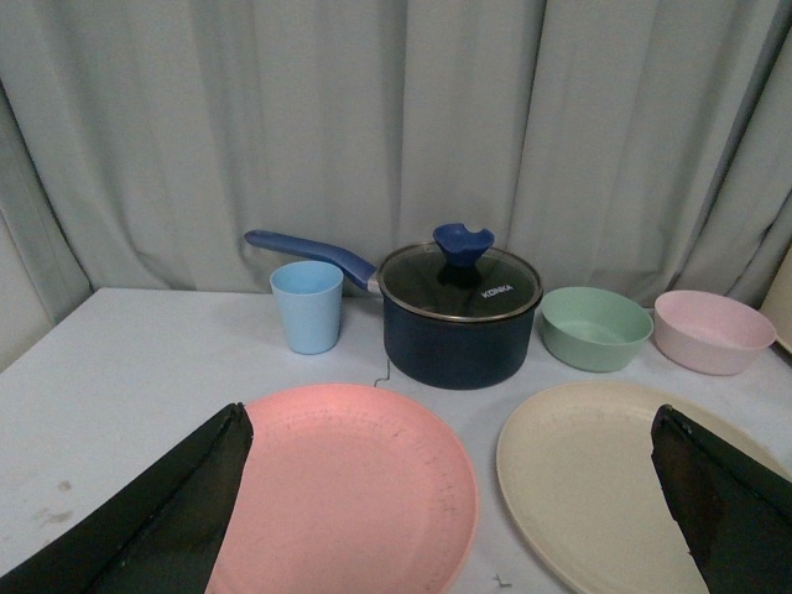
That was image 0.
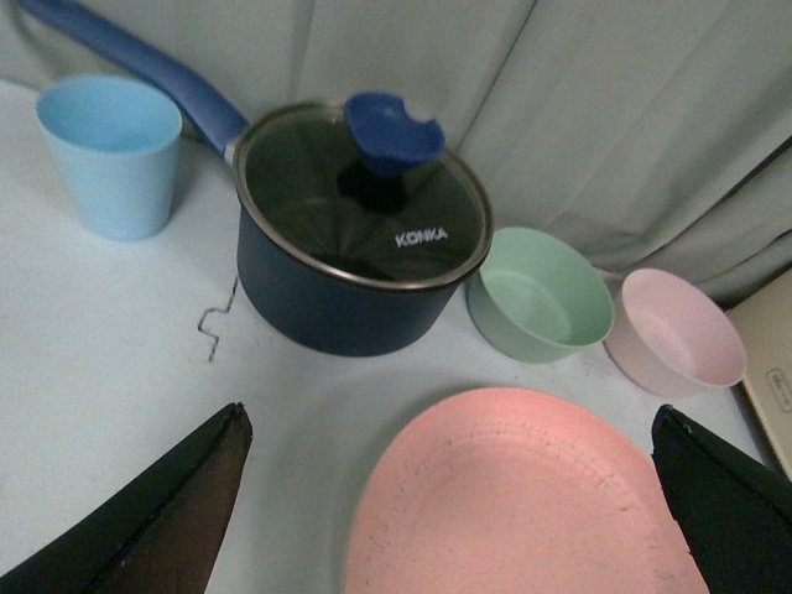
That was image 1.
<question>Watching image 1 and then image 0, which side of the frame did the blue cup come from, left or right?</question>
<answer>left</answer>
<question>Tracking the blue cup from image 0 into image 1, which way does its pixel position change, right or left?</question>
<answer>left</answer>
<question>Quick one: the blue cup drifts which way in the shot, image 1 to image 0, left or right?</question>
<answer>right</answer>
